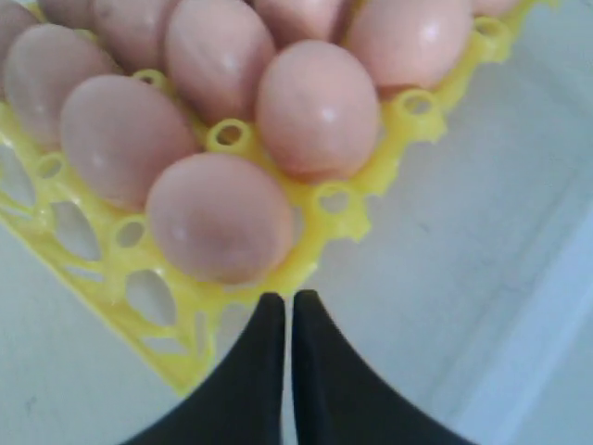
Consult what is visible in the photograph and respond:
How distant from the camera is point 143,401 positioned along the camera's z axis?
0.174m

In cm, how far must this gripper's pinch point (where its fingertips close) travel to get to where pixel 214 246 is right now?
3.9

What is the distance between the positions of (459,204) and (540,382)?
2.97 inches

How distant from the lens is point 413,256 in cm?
19.2

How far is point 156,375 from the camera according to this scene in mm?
179

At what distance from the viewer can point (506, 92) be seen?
0.761ft

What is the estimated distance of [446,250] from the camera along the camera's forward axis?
0.192 meters

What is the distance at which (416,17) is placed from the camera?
16.4 cm

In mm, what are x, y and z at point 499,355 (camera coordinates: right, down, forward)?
(75, 56, 168)

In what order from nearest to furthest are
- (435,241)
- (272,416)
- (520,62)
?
(272,416)
(435,241)
(520,62)

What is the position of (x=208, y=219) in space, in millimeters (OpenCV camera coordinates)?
(-27, 5, 143)

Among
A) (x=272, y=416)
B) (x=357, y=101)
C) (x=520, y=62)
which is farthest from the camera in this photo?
(x=520, y=62)

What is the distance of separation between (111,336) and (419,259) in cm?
13.1

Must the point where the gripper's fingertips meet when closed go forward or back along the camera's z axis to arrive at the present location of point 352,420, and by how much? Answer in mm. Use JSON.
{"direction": "back", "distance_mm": 55}

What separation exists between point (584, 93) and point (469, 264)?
4.44 inches

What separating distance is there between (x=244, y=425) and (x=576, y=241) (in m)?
0.175

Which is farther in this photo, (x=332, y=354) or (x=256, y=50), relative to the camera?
(x=256, y=50)

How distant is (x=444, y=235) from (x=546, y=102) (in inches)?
3.63

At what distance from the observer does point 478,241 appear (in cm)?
19.2

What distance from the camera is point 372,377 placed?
0.078m

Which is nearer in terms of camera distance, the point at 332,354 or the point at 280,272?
the point at 332,354

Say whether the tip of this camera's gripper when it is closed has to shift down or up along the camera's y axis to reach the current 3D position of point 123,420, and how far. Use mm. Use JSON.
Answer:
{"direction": "down", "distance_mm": 49}

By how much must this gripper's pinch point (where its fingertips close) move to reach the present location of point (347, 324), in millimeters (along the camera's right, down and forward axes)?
(21, 16, 60)

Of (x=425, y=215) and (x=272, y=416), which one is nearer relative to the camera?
(x=272, y=416)

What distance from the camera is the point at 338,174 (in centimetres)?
16.6

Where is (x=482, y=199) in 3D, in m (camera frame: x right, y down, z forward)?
(0.082, -0.002, 0.202)

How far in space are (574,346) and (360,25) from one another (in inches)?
5.61
